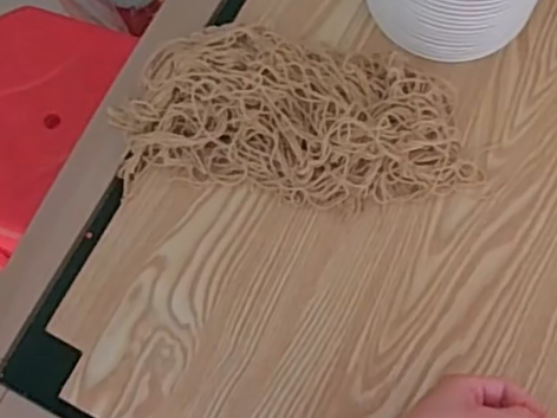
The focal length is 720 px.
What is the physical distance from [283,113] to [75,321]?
0.26m

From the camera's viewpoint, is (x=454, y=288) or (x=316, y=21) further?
(x=316, y=21)

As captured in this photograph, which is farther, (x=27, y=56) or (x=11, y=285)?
(x=27, y=56)

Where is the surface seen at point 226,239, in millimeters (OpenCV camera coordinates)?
(-47, 28, 653)

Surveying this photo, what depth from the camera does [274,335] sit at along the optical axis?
2.066 ft

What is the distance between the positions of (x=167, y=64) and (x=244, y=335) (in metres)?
0.25

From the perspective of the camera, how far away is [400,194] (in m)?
0.65

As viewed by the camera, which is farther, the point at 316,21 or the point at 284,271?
the point at 316,21

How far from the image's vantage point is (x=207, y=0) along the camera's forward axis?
72.8 cm

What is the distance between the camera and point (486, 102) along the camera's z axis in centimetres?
67.7

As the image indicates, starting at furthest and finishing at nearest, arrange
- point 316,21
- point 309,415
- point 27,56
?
point 27,56
point 316,21
point 309,415

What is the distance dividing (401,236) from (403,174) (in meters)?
0.06

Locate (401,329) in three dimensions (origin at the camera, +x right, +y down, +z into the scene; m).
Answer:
(0.106, 0.104, 0.624)

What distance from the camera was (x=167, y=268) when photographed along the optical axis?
2.132 feet

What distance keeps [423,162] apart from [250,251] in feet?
0.57

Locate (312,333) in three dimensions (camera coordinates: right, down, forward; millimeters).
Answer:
(30, 108, 628)

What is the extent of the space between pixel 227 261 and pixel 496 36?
31.5cm

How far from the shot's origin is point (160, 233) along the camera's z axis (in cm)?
66.0

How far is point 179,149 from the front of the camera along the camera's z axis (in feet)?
2.14

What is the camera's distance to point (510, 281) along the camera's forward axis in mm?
627

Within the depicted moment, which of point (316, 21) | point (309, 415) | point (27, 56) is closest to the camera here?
point (309, 415)

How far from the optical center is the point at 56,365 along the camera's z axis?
2.067 feet

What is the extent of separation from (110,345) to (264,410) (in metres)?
0.14
